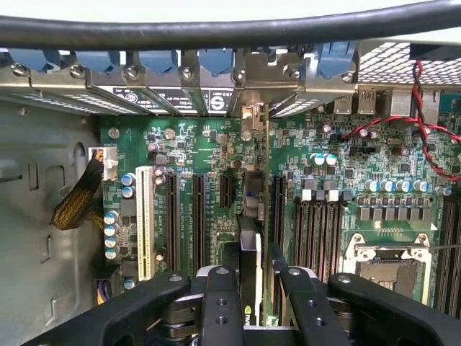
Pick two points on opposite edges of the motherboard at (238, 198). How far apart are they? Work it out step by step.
Real size ≈ 27.5 cm
Edges: (103, 192), (443, 209)
Apparent size = √((443 − 103)² + (209 − 192)²) = 340 px
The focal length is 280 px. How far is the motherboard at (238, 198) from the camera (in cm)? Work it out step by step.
Distance from the camera = focal length × real size / apparent size = 280 × 27.5 / 340 = 22.6 cm
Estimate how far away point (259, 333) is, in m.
0.079
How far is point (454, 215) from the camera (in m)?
0.229
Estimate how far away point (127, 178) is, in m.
0.212
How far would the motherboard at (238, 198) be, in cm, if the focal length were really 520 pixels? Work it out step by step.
Distance from the camera = focal length × real size / apparent size = 520 × 27.5 / 340 = 42.1 cm
